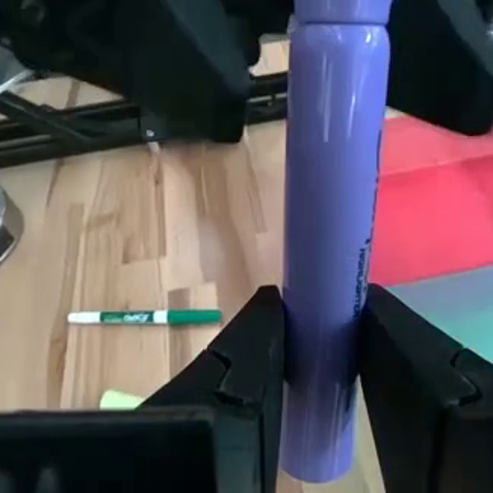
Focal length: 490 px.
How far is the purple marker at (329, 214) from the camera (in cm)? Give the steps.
True size ~ 1.5 cm
Opposite edges: (286, 212), (374, 217)
Size in the image = sqrt((374 - 286)**2 + (217 - 212)**2) = 88 px
Distance from the camera = focal length * true size / size in the image = 490 * 1.5 / 88 = 8.4 cm
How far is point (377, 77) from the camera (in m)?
0.08
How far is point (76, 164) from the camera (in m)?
0.58
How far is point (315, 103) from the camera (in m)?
0.08
